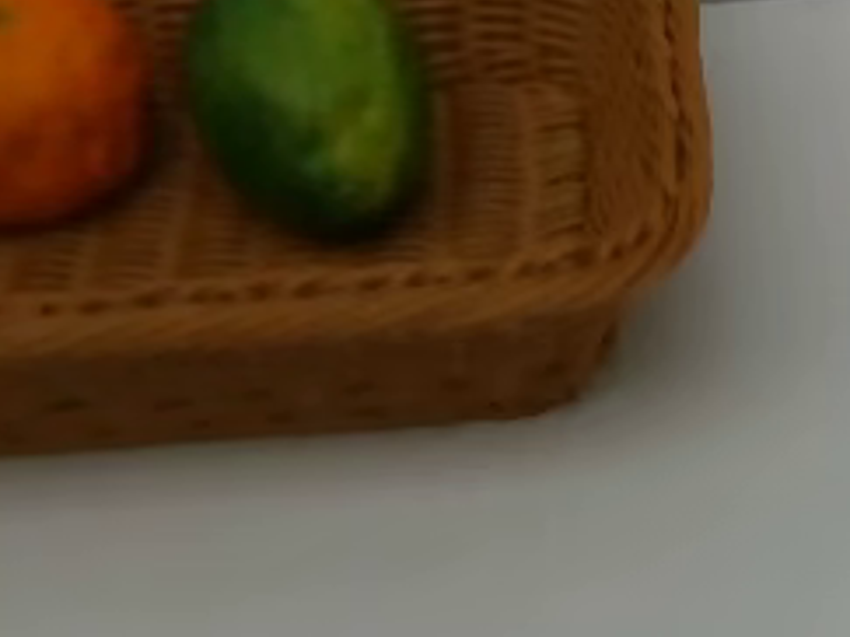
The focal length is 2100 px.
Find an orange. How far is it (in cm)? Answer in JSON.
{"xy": [15, 75], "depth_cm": 57.0}
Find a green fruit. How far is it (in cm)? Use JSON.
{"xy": [309, 85], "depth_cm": 55.6}
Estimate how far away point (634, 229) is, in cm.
47.8
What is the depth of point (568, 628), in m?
0.487
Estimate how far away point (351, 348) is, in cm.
49.3
